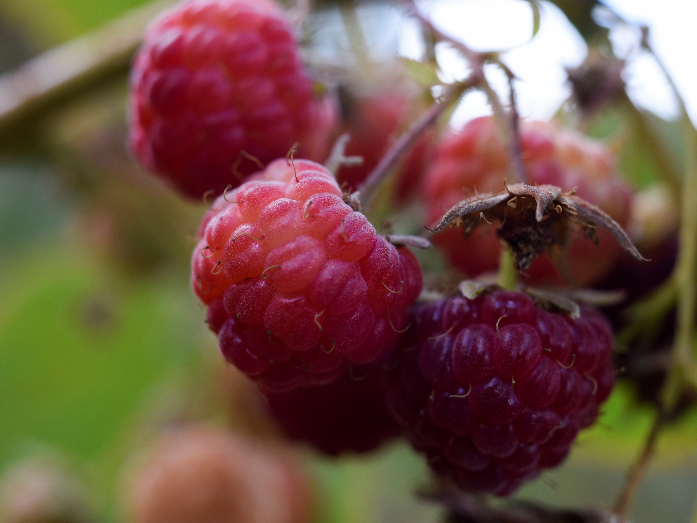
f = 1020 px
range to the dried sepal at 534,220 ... 8.1 centimeters
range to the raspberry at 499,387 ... 8.0 centimeters
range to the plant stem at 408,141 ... 8.5 centimeters
